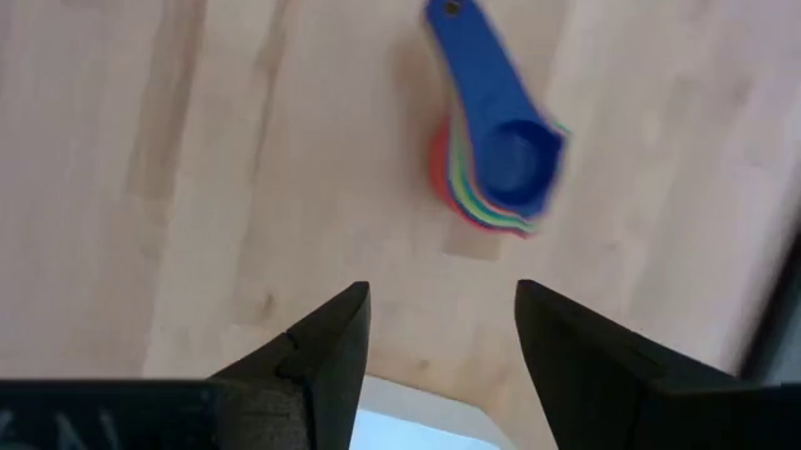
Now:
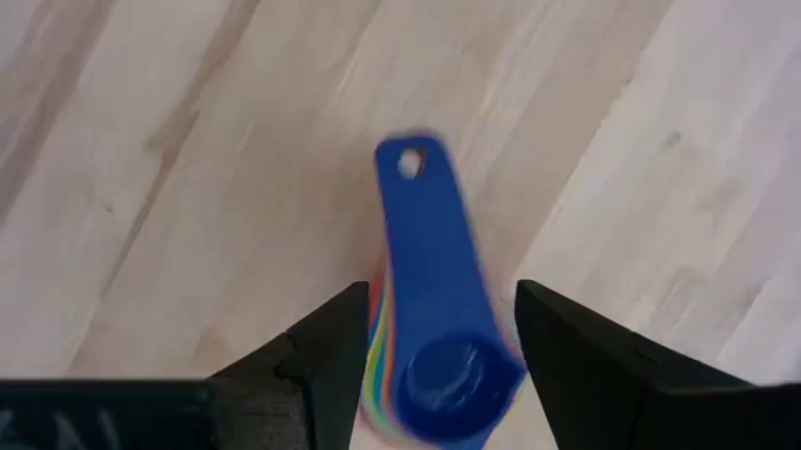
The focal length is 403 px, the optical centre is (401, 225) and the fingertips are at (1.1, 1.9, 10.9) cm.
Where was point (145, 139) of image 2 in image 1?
[254, 60]
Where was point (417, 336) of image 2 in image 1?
[482, 135]
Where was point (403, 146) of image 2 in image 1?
[445, 1]
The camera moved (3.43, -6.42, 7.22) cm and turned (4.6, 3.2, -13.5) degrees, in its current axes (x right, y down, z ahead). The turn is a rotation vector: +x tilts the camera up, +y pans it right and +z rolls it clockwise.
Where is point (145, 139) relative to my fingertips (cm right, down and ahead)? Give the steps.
Match in image 1: (254, 60)
Lens distortion: small
Corrected for the turn = (254, 60) rotated by (-4.6, -3.2, 13.5) degrees = (272, 62)
Parallax in x = 272 - 145 = 127 px
Pixels from centre = 272 - 401 = -129 px
Depth = (focal length × move right - pixels from centre × move ahead) / parallax = (403 × 3.43 - (-129) × 7.22) / 127 = (1382.29 - (-931.38)) / 127 = 2313.67 / 127 = 18.2 cm
Right of the camera ≈ -11.7 cm
Down from the camera ≈ -4.0 cm
Offset = (right, down, depth) - fingertips = (-11.7, -4.0, 18.2) - (1.1, 1.9, 10.9) = (-12.8, -5.9, 7.3) cm
Would closing now pinch that exact spot? no
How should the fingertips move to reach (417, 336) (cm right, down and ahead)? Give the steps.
Match in image 1: (482, 135)
Lens distortion: small
Corrected for the turn = (482, 135) rotated by (-4.6, -3.2, 13.5) degrees = (473, 187)
Parallax in y = 187 - 336 = -149 px
Pixels from centre = 187 - 225 = -38 px
Depth = (focal length × move down - pixels from centre × move ahead) / parallax = (403 × (-6.42) - (-38) × 7.22) / (-149) = (-2587.26 - (-274.36)) / (-149) = -2312.9 / (-149) = 15.5 cm
Right of the camera = (x - centre x) × depth / focal length = (417 - 401) × 15.5 / 403 = 0.6 cm
Down from the camera = (y - centre y) × depth / focal length = (336 - 225) × 15.5 / 403 = 4.3 cm
Offset = (right, down, depth) - fingertips = (0.6, 4.3, 15.5) - (1.1, 1.9, 10.9) = (-0.5, 2.4, 4.6) cm
Would closing now pinch that exact spot? no
